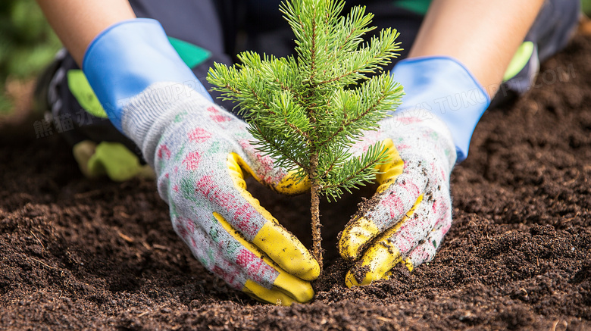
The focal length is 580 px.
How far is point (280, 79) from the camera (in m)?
0.372
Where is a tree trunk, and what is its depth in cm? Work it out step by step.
Location: (315, 213)
Edges: (312, 154), (321, 270)
Size in pixels = √((321 − 312)² + (270 − 154)²) = 116 px
Actual size ≈ 8.5 cm
Depth = focal length × actual size ÷ size in pixels = 580 × 8.5 ÷ 116 = 42.5 cm
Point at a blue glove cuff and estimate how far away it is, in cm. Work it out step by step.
Location: (133, 64)
Edges: (82, 68), (182, 60)
Size in pixels = √((182 − 82)² + (68 − 60)²) = 100 px
Actual size ≈ 8.5 cm
Depth = focal length × actual size ÷ size in pixels = 580 × 8.5 ÷ 100 = 49.3 cm
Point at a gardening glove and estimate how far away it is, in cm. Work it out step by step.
Location: (198, 162)
Edges: (107, 30), (294, 301)
Size in pixels = √((294 − 107)² + (301 − 30)²) = 329 px
Actual size ≈ 25.5 cm
Depth = focal length × actual size ÷ size in pixels = 580 × 25.5 ÷ 329 = 45.0 cm
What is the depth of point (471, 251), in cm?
45.1
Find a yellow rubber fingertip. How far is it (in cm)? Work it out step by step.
Location: (286, 251)
Edges: (261, 229), (317, 277)
Size in pixels = √((317 − 261)² + (277 − 229)²) = 74 px
Actual size ≈ 5.3 cm
Depth = focal length × actual size ÷ size in pixels = 580 × 5.3 ÷ 74 = 41.5 cm
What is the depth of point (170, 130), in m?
0.466
